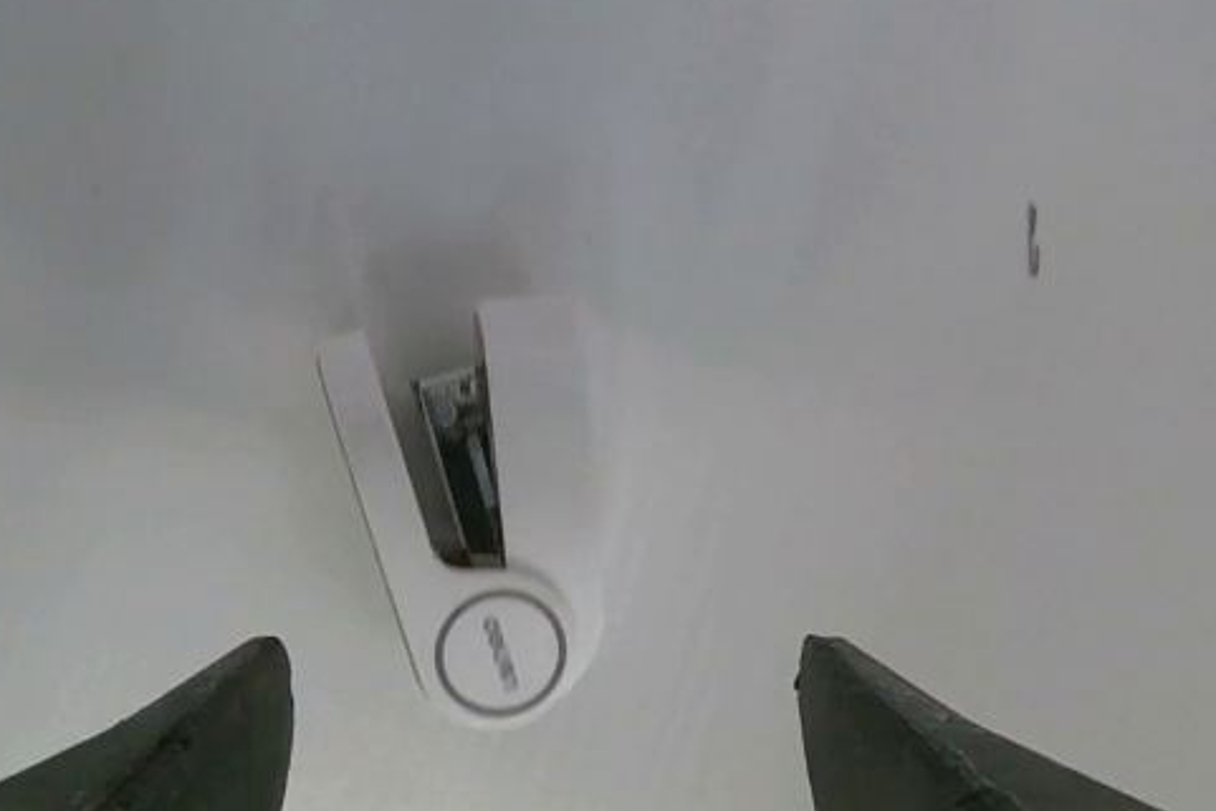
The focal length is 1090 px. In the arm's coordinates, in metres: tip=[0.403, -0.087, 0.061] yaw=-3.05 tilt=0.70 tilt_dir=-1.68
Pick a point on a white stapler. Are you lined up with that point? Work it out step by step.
White stapler: at (479, 516)
Spot straight below the gripper: (520, 616)
Gap right in the picture: about -0.005 m
Gap up in the picture: about 0.014 m
Picture right, in the arm's axes = (cos(yaw), sin(yaw)) = (cos(-3.05), sin(-3.05)) = (-0.996, -0.091)
Picture up, in the arm's axes = (-sin(yaw), cos(yaw)) = (0.091, -0.996)
Move = gap right * picture right + gap up * picture up = -0.005 * (-0.996, -0.091) + 0.014 * (0.091, -0.996) = (0.006, -0.013) m
Target = tip + move = (0.403, -0.087) + (0.006, -0.013) = (0.409, -0.100) m
Length of the move = sqrt(0.006^2 + (-0.013)^2) = 0.014 m
Lined up (within 0.02 m)? 0.014 < 0.02, so yes
